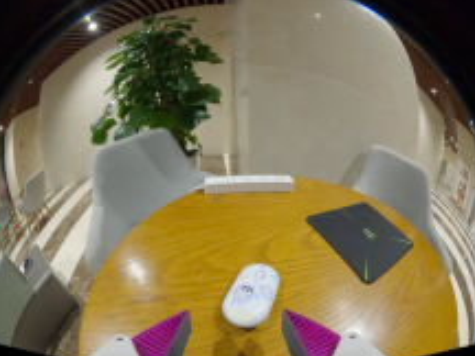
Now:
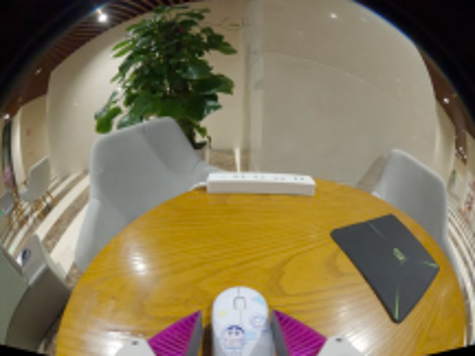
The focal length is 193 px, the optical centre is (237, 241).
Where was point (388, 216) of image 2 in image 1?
[360, 204]
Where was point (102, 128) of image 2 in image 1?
[97, 139]
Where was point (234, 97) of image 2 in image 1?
[222, 106]
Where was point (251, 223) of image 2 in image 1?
[242, 214]
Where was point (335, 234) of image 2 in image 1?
[310, 219]
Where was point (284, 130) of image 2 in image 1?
[269, 136]
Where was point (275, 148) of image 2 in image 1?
[261, 152]
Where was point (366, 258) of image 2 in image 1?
[336, 236]
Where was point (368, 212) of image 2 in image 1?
[341, 201]
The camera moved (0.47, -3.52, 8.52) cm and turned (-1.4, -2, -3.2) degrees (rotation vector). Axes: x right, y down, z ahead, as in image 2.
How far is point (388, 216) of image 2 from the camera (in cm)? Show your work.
In image 1: (360, 204)
Lens distortion: too large to triangulate
Depth by eye ≈ 35.5 cm
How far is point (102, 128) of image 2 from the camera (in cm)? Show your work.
In image 1: (97, 139)
Lens distortion: too large to triangulate
Depth by eye ≈ 99.6 cm
